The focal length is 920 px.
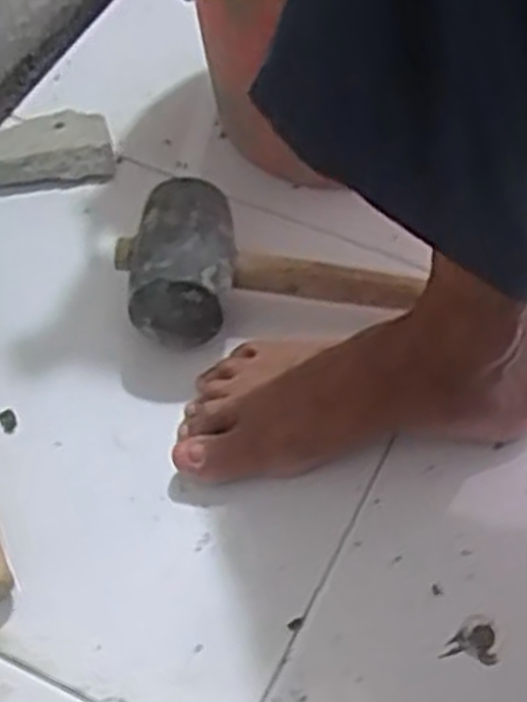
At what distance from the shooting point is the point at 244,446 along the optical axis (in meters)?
0.582

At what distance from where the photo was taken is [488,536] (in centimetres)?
58.8

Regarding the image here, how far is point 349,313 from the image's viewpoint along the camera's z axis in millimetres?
673

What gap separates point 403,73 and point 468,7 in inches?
1.88

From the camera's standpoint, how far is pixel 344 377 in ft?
1.901

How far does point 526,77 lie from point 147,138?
0.422 m

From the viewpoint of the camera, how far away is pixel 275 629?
53.8cm

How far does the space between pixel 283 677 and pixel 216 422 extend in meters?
0.169

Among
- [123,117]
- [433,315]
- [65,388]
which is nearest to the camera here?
[433,315]

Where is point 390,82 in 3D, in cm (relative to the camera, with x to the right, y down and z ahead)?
(5.9, -12.2, 47.2)

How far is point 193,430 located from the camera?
1.989 feet

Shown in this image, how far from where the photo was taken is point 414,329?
1.852ft

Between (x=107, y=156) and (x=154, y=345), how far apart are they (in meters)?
0.186

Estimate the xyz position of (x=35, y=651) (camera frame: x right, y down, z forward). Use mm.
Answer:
(-135, 177, 519)

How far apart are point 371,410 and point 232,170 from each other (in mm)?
291

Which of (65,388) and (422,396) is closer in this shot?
(422,396)

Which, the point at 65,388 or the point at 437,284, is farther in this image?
the point at 65,388

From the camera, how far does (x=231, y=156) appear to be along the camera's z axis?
80.2 cm

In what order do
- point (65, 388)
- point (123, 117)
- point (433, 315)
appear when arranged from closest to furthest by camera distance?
1. point (433, 315)
2. point (65, 388)
3. point (123, 117)

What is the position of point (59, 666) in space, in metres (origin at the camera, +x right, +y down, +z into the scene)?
(-0.120, 0.185, 0.514)

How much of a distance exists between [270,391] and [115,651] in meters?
0.194

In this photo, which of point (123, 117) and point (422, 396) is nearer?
point (422, 396)

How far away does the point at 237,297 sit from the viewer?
667 millimetres
